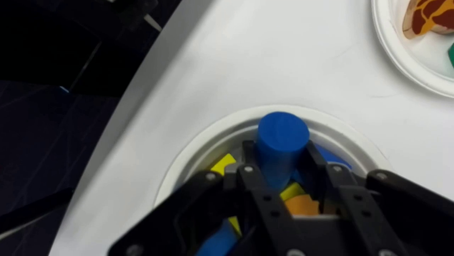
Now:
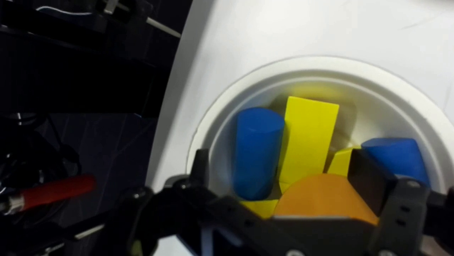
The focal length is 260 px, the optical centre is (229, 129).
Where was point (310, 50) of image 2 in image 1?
[294, 90]
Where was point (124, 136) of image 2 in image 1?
[13, 88]
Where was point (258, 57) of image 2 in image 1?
[244, 82]
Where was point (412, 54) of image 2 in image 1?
[372, 119]
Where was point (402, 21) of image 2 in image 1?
[373, 90]
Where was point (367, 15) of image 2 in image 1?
[348, 75]
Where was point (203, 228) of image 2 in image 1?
on the gripper
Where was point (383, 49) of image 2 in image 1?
[353, 109]
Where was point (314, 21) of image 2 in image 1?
[304, 64]
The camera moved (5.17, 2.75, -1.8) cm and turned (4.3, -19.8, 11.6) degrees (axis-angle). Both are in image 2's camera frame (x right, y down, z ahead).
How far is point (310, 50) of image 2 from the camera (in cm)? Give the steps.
Match in image 1: (294, 90)
Lens distortion: small
Without the rotation = (294, 90) rotated by (-4.3, 19.8, -11.6) degrees = (392, 81)
Parallax in x = 392 - 310 = 82 px
Pixels from centre = 392 - 229 = 163 px
Depth = (focal length * move right - pixels from centre * move ahead) / parallax = (260 * 5.17 - 163 * (-1.8)) / 82 = (1344.2 - (-293.4)) / 82 = 1637.6 / 82 = 20.0 cm
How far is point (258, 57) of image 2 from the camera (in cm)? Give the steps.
Match in image 1: (244, 82)
Lens distortion: small
Without the rotation = (244, 82) rotated by (-4.3, 19.8, -11.6) degrees = (330, 87)
Parallax in x = 330 - 258 = 72 px
Pixels from centre = 330 - 229 = 101 px
Depth = (focal length * move right - pixels from centre * move ahead) / parallax = (260 * 5.17 - 101 * (-1.8)) / 72 = (1344.2 - (-181.8)) / 72 = 1526 / 72 = 21.2 cm
